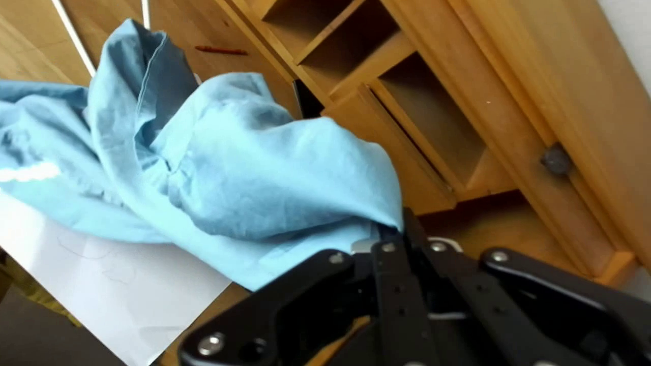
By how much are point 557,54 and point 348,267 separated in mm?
320

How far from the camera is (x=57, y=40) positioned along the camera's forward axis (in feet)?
1.611

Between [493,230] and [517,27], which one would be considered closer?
[517,27]

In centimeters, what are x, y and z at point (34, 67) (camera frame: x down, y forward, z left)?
(-14.8, 46.9, 36.9)

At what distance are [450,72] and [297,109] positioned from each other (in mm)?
391

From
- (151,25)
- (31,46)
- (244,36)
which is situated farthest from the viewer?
(244,36)

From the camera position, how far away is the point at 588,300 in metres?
0.099

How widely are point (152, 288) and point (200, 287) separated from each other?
61mm

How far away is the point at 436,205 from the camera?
518mm

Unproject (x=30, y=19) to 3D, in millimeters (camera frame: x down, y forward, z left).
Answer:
(-213, 479, 382)

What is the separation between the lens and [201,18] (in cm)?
61.4

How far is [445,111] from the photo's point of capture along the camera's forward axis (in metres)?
0.521

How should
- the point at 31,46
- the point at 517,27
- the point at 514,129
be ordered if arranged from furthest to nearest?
the point at 31,46 → the point at 514,129 → the point at 517,27

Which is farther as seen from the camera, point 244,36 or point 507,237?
point 244,36

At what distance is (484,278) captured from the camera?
4.02 inches

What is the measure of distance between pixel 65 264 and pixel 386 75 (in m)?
0.450

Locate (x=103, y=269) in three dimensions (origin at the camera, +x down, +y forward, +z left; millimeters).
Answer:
(104, 463, 279)

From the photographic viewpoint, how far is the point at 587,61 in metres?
0.351

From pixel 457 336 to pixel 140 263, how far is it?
0.490 meters

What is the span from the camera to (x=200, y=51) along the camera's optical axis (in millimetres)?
600

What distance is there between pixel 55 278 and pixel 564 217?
1.867ft

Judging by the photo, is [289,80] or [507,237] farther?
[289,80]

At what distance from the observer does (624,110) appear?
375 millimetres
